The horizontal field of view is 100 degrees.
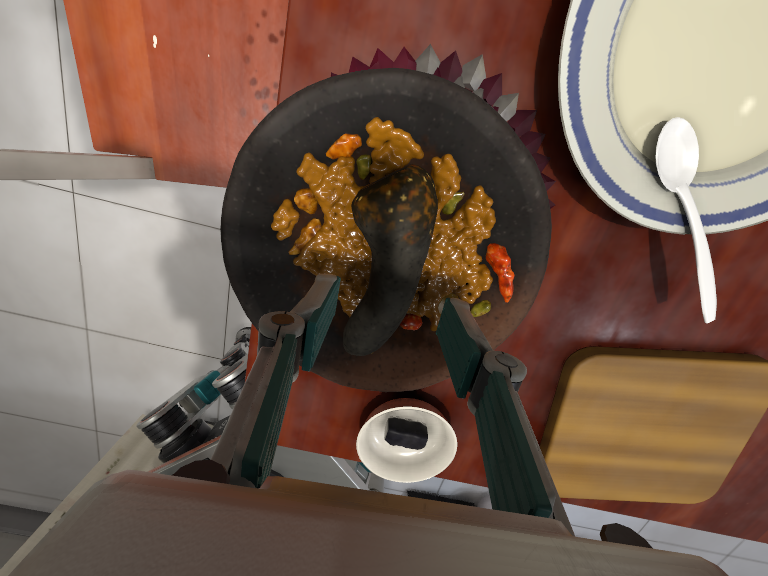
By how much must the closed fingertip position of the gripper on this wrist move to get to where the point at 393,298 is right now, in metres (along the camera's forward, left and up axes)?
(0.040, -0.003, 0.010)

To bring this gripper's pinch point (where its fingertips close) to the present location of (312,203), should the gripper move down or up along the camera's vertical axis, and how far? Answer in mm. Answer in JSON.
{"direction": "up", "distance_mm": 75}

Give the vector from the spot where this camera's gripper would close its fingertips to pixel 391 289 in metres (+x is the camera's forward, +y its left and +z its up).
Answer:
(0.037, -0.002, 0.016)

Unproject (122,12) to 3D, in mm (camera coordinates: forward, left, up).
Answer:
(470, 381, 402)

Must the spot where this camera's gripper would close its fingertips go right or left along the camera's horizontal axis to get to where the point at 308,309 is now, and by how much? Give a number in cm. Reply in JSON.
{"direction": "left", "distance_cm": 3.5}

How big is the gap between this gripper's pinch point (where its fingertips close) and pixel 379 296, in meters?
0.04

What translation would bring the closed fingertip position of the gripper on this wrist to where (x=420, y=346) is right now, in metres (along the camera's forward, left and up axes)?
(0.085, -0.026, -0.030)

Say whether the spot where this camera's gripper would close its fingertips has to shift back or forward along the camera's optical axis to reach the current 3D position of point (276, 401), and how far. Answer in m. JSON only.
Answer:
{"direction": "back", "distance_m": 0.085}

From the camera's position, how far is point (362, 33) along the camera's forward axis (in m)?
0.23

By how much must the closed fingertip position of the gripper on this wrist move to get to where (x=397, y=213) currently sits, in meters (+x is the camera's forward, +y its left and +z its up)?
(0.005, -0.004, 0.058)

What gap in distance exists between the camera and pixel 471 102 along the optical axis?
183 mm

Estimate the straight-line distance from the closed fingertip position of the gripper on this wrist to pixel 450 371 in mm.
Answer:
41

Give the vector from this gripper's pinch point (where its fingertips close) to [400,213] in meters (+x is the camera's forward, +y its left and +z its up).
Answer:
(0.005, -0.006, 0.058)

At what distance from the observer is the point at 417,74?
0.18 m

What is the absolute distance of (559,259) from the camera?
28.4cm

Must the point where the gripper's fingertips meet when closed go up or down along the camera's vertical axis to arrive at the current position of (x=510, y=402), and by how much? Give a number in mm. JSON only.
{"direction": "down", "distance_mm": 21}

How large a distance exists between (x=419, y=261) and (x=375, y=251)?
2.8 centimetres

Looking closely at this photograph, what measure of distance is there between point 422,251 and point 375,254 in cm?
3.0

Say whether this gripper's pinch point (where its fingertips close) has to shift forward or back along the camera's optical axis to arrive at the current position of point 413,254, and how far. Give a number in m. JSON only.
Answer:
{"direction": "forward", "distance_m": 0.024}

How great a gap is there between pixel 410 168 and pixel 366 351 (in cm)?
12.9
